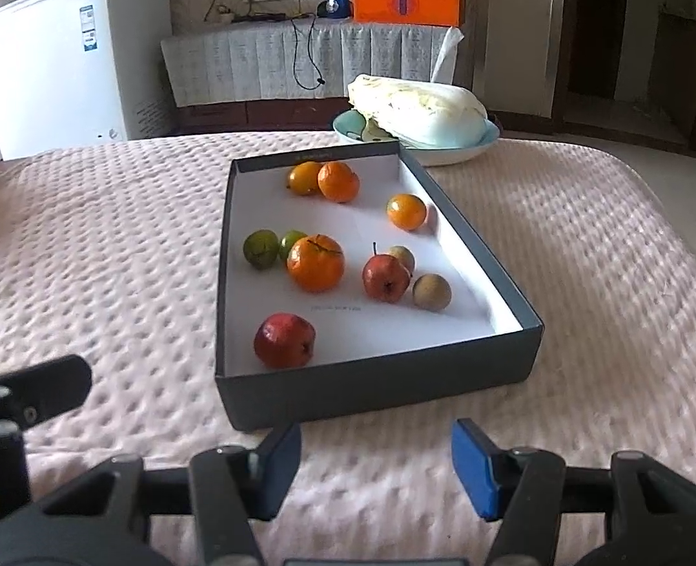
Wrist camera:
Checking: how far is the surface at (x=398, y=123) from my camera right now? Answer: 543 mm
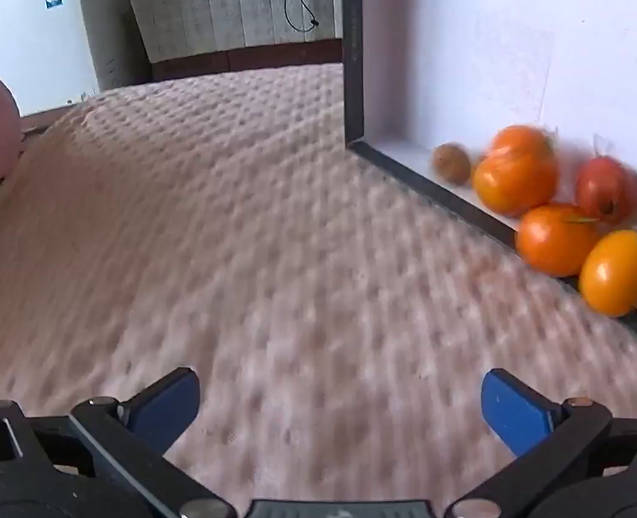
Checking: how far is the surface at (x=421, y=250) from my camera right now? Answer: 241 mm
